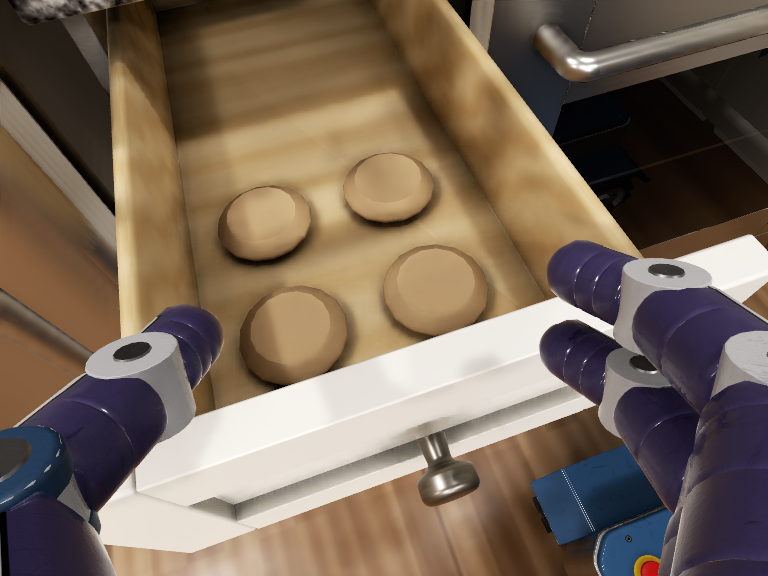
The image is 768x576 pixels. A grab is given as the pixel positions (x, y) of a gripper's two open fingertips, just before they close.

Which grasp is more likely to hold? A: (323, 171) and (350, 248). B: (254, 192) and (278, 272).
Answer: B

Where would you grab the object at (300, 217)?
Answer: [[283, 273], [285, 186]]

